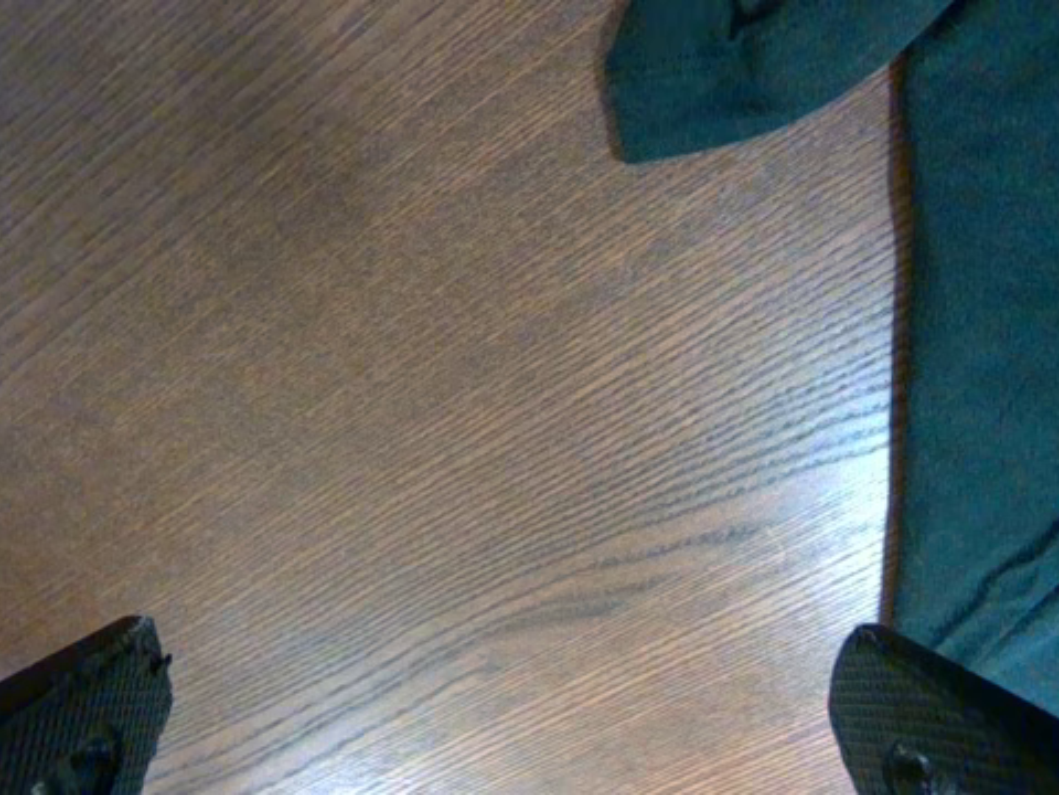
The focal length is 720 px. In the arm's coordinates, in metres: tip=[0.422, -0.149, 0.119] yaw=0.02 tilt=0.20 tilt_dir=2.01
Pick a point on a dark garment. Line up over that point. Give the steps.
Dark garment: at (1057, 89)
Going straight down, the gripper lands at: (535, 410)
Gap right in the image ≈ 0.131 m
Gap up in the image ≈ 0.090 m
Image right, in the arm's axes = (cos(yaw), sin(yaw)) = (cos(0.02), sin(0.02)) = (1.000, 0.020)
Image up, in the arm's axes = (-sin(yaw), cos(yaw)) = (-0.020, 1.000)
Move = gap right · image right + gap up · image up = 0.131 · (1.000, 0.020) + 0.090 · (-0.020, 1.000) = (0.129, 0.093) m
New position = tip + move = (0.422, -0.149) + (0.129, 0.093) = (0.551, -0.056) m
Length of the move = √(0.129² + 0.093²) = 0.159 m
Lined up to begin with (within 0.02 m)? 0.159 ≥ 0.02, so no
